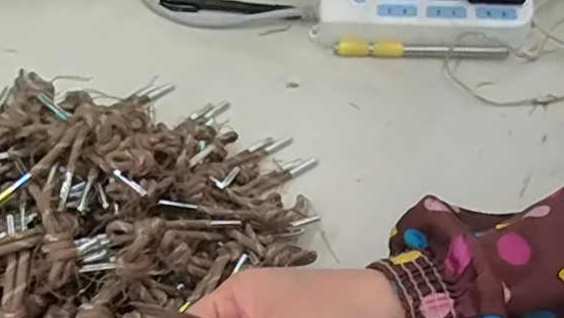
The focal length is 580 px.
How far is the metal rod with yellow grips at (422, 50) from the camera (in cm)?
50.0
